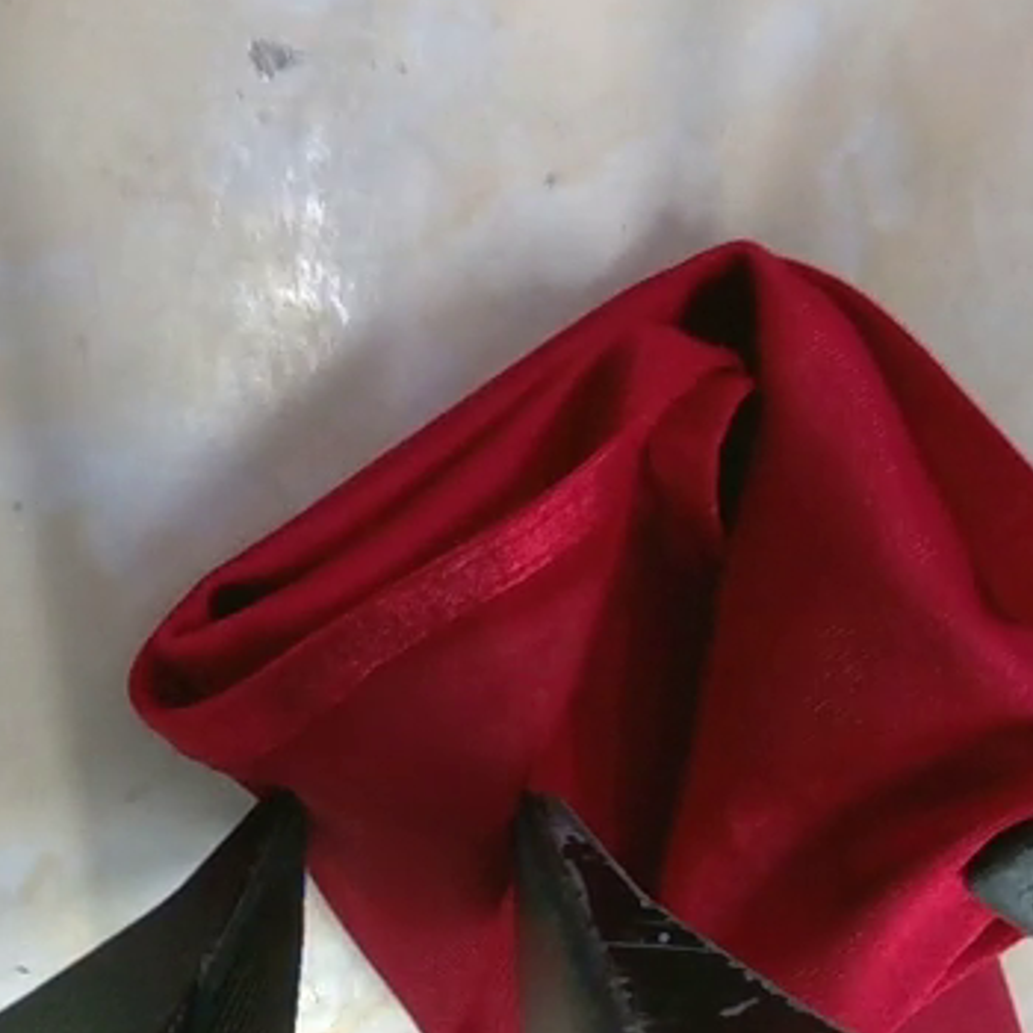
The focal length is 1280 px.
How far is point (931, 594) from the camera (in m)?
0.129
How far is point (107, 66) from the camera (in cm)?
11.0
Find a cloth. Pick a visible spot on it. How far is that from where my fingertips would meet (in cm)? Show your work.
Where the fingertips would meet: at (410, 827), depth ≈ 14.9 cm
Cloth: at (706, 594), depth ≈ 15.1 cm
Ahead = object depth - fingertip depth = 15.1 - 14.9 = 0.2 cm
Right of the fingertips ≈ 3.5 cm
Down from the fingertips ≈ -2.7 cm
Distance = sqrt(ahead^2 + right^2 + down^2) = sqrt(0.2^2 + 3.5^2 + (-2.7)^2) = 4.4 cm
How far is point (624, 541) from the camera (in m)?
0.142
